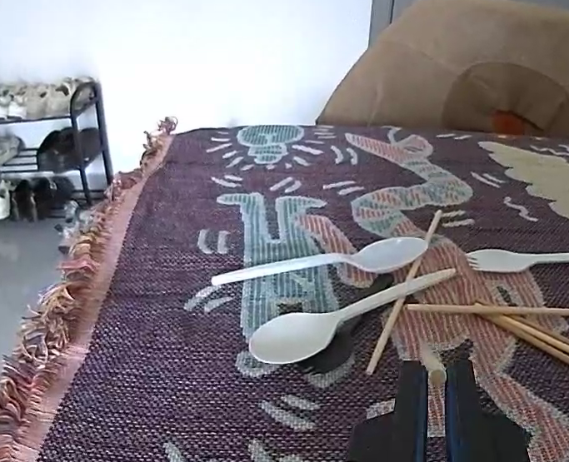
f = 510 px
Seen from the camera, the point at (242, 297) lies at a depth of 35.0 cm.
Seen from the camera, the white fork seen at (554, 258) lies at a depth of 36.0 cm.
Seen from the camera, the point at (291, 114) lies at a depth of 187.6 cm.
Seen from the camera, the point at (59, 175) lies at a depth of 189.2 cm.
Seen from the camera, the point at (269, 44) lies at a depth of 174.3 cm.
Seen from the camera, the point at (479, 460) lies at a depth of 7.5 cm.
The point at (479, 460) lies at a distance from the white fork seen at (554, 258) of about 33.7 cm.
